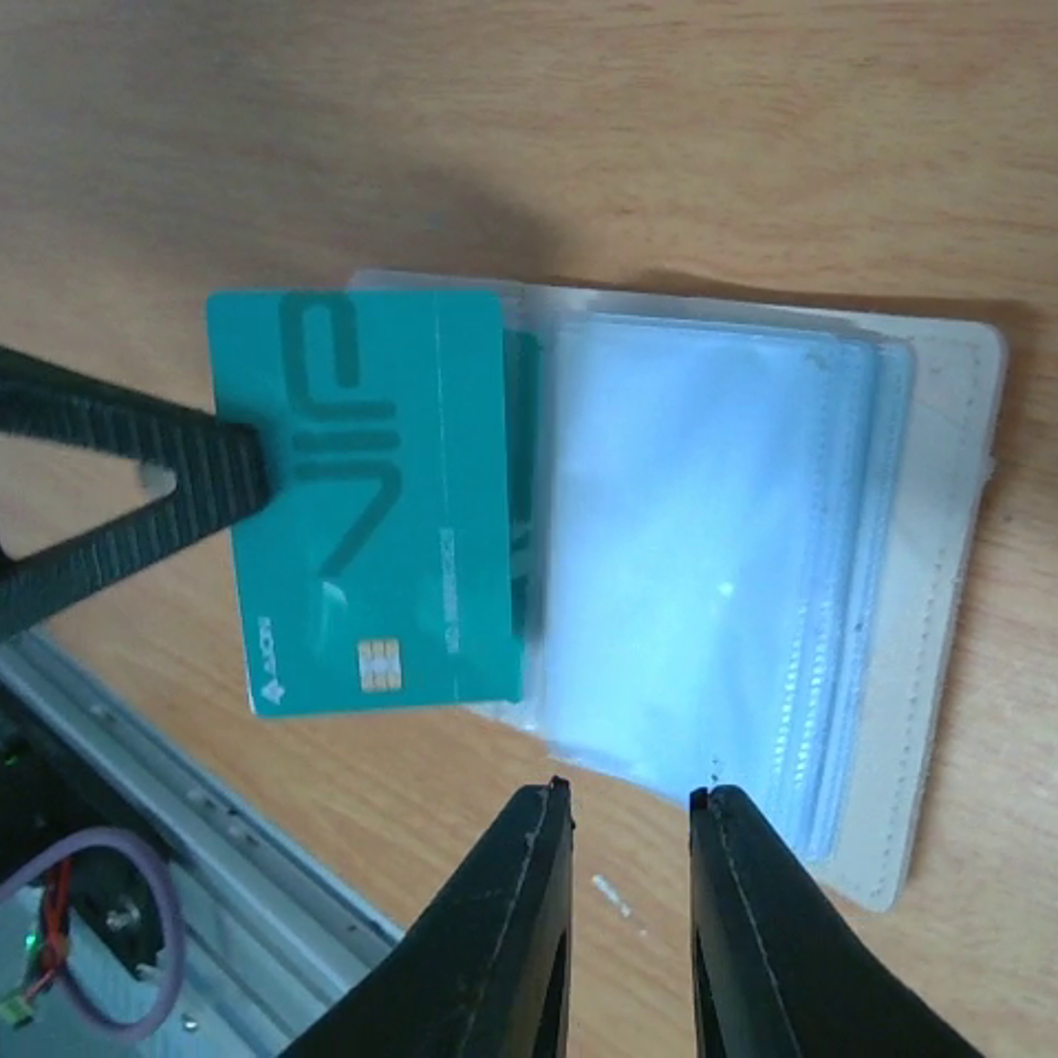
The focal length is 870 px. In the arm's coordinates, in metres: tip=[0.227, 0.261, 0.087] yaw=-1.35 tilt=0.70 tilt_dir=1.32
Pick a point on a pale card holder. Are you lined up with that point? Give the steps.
Pale card holder: pixel (847, 821)
Where the gripper would land if it went straight down: (865, 672)
Gap right in the picture ≈ -0.002 m
Gap up in the picture ≈ -0.029 m
Picture right, in the arm's axes = (cos(yaw), sin(yaw)) = (cos(-1.35), sin(-1.35)) = (0.219, -0.976)
Picture up, in the arm's axes = (-sin(yaw), cos(yaw)) = (0.976, 0.219)
Move = gap right * picture right + gap up * picture up = -0.002 * (0.219, -0.976) + (-0.029) * (0.976, 0.219) = (-0.029, -0.004) m
Goal = tip + move = (0.227, 0.261) + (-0.029, -0.004) = (0.198, 0.257) m
Distance to move = sqrt((-0.029)^2 + (-0.004)^2) = 0.029 m
Lined up (within 0.02 m)? 0.029 >= 0.02, so no
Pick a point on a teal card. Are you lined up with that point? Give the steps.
Teal card: pixel (373, 571)
Where the gripper would land if it went straight down: (865, 672)
Gap right in the picture ≈ -0.090 m
Gap up in the picture ≈ 0.012 m
Picture right, in the arm's axes = (cos(yaw), sin(yaw)) = (cos(-1.35), sin(-1.35)) = (0.219, -0.976)
Picture up, in the arm's axes = (-sin(yaw), cos(yaw)) = (0.976, 0.219)
Move = gap right * picture right + gap up * picture up = -0.090 * (0.219, -0.976) + 0.012 * (0.976, 0.219) = (-0.008, 0.090) m
Goal = tip + move = (0.227, 0.261) + (-0.008, 0.090) = (0.219, 0.351) m
Distance to move = sqrt((-0.008)^2 + 0.090^2) = 0.090 m
Lined up (within 0.02 m)? 0.090 >= 0.02, so no
